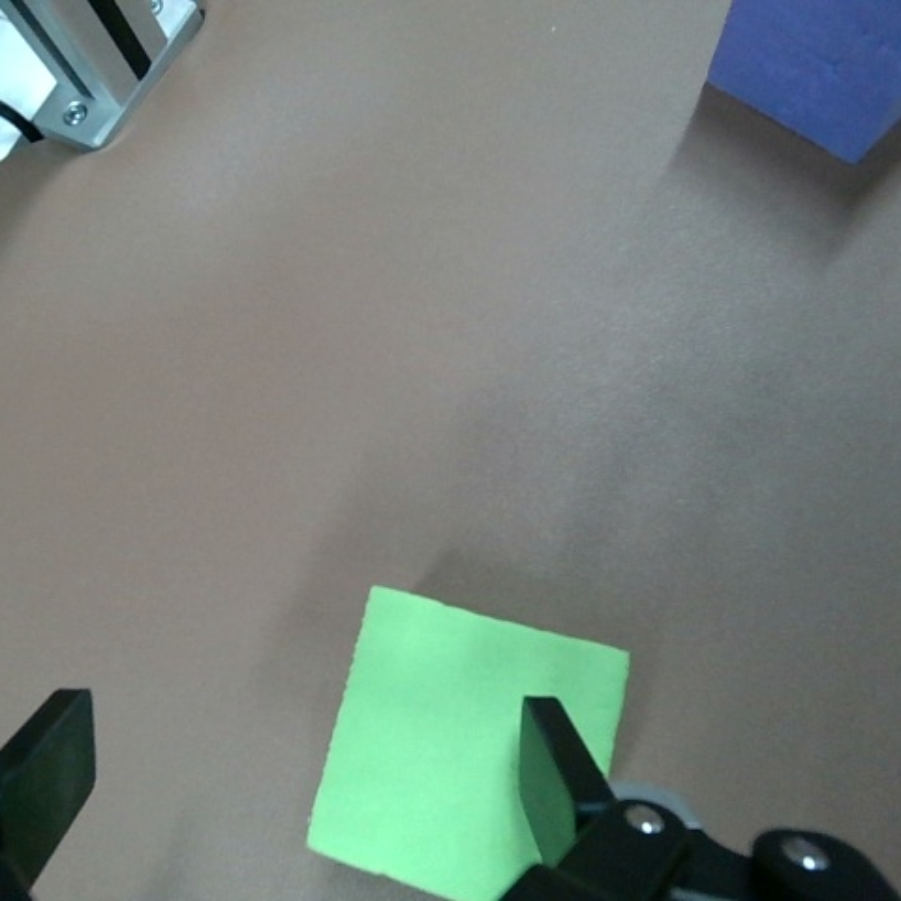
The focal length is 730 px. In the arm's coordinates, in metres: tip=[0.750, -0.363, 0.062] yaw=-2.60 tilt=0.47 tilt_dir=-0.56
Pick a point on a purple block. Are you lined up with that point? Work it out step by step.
Purple block: pixel (839, 72)
Spot straight below the gripper: (368, 724)
Gap right in the image ≈ 0.159 m
Gap up in the image ≈ 0.185 m
Image right, in the arm's axes = (cos(yaw), sin(yaw)) = (cos(-2.60), sin(-2.60)) = (-0.857, -0.516)
Image up, in the arm's axes = (-sin(yaw), cos(yaw)) = (0.516, -0.857)
Move = gap right × image right + gap up × image up = 0.159 × (-0.857, -0.516) + 0.185 × (0.516, -0.857) = (-0.041, -0.241) m
Target = tip + move = (0.750, -0.363) + (-0.041, -0.241) = (0.709, -0.604) m
Length of the move = √((-0.041)² + (-0.241)²) = 0.244 m
Lined up (within 0.02 m)? 0.244 ≥ 0.02, so no
